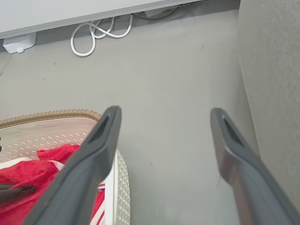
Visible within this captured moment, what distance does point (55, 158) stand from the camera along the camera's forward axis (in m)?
0.412

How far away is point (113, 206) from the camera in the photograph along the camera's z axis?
25.1 cm

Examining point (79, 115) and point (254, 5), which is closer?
point (254, 5)

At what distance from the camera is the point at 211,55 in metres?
0.567

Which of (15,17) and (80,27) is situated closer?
(15,17)

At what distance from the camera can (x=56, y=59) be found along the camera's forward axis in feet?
2.269

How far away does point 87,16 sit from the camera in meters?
0.650

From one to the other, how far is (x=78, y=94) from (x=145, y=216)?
1.133 ft

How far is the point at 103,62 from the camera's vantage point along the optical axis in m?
0.641

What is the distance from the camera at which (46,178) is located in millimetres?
374

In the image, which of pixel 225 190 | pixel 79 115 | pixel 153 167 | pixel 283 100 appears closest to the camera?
pixel 283 100

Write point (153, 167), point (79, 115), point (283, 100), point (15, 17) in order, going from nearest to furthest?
point (283, 100) → point (79, 115) → point (153, 167) → point (15, 17)

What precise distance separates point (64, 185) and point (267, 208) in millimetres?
58

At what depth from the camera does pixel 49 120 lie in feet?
1.189

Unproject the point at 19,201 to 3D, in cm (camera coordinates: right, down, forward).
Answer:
(-18.8, 12.9, 34.3)

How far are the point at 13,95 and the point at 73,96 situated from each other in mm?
190

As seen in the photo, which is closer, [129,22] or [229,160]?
[229,160]

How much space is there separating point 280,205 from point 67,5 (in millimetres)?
696

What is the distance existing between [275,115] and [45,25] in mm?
682

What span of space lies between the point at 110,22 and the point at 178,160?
1.669ft

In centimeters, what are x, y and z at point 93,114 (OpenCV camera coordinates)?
(-8.2, 0.3, 33.7)

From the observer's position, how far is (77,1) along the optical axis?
2.005 ft

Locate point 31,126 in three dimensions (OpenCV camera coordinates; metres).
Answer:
(-0.187, 0.021, 0.372)
